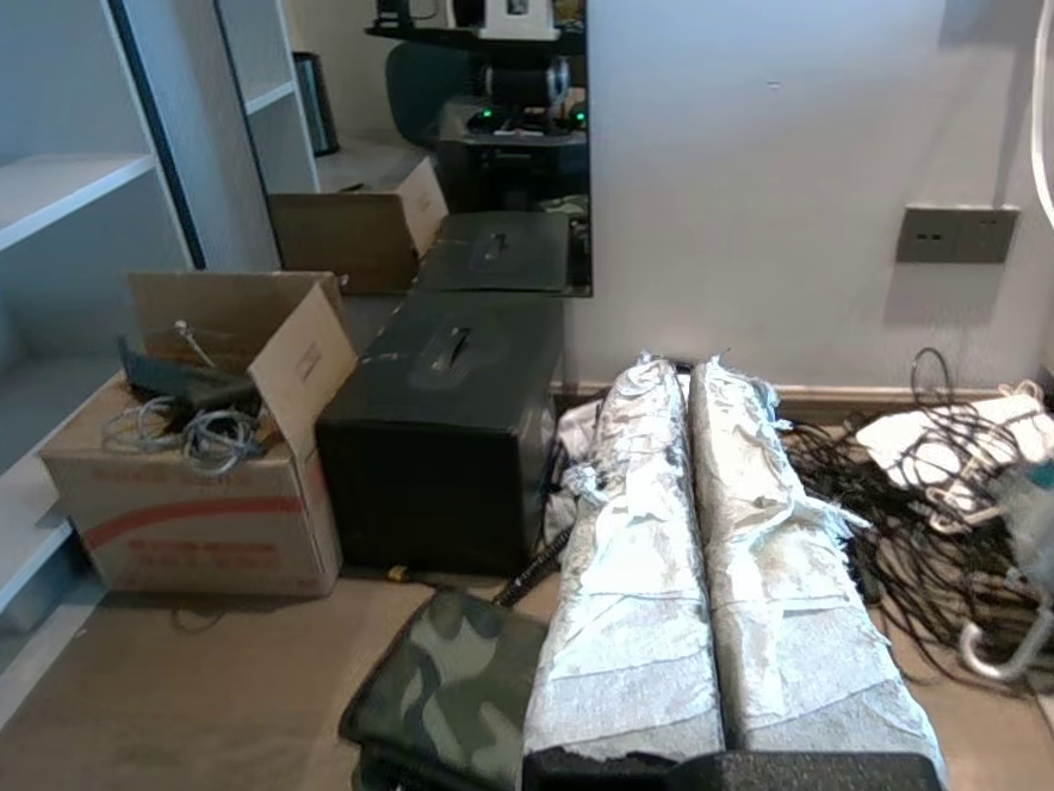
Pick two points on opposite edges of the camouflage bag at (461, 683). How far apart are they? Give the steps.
True span: about 18.6 cm
Edges: (418, 783), (496, 605)
Span in the image = sqrt((496 - 418)^2 + (783 - 605)^2) = 194 px
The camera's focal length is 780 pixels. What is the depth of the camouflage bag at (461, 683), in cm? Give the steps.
Depth = focal length * true span / span in the image = 780 * 18.6 / 194 = 74.8 cm
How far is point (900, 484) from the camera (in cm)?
113.9
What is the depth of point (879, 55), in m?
1.050
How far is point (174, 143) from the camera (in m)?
1.143
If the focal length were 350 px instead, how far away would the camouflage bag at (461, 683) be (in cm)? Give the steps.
Depth = focal length * true span / span in the image = 350 * 18.6 / 194 = 33.6 cm
